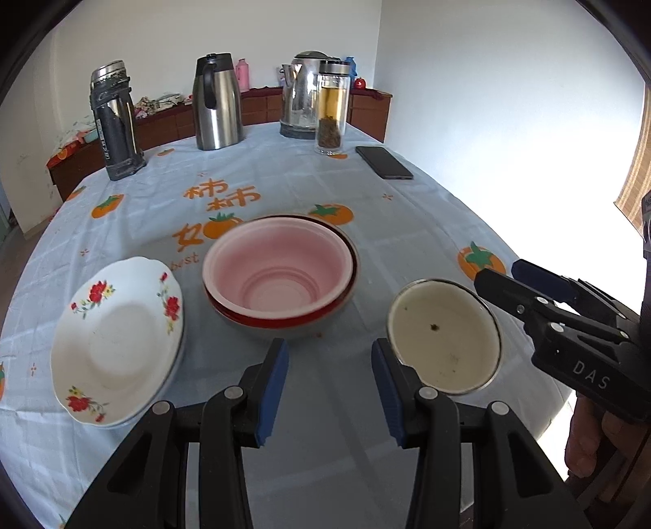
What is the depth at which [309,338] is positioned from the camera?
215mm

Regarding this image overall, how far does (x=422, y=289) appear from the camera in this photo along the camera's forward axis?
0.676ft

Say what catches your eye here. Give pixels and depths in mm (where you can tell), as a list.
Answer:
- dark flask [116,121]
- pink bowl [281,272]: 235 mm
- black phone [385,162]: 475 mm
- pale blue tablecloth [284,179]: 403 mm
- electric kettle [303,95]: 502 mm
- steel carafe [215,108]: 440 mm

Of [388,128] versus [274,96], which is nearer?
[274,96]

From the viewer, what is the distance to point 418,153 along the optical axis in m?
1.887

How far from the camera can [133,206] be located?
346 mm

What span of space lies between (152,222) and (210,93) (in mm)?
317

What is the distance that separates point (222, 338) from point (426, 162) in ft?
7.032

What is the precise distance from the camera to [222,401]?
0.233 feet

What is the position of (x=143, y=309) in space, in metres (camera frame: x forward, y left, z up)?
(0.197, 0.182, -0.029)

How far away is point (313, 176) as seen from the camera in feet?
1.363

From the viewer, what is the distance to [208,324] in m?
0.214

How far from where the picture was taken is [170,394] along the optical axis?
0.542 ft

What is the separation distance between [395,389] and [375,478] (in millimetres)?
121

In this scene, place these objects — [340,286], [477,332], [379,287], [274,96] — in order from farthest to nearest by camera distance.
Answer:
[274,96] > [379,287] > [477,332] > [340,286]

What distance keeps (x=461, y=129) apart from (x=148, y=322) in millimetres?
1957

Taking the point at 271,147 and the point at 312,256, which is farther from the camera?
the point at 271,147

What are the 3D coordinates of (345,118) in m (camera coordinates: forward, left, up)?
(0.450, -0.036, 0.344)
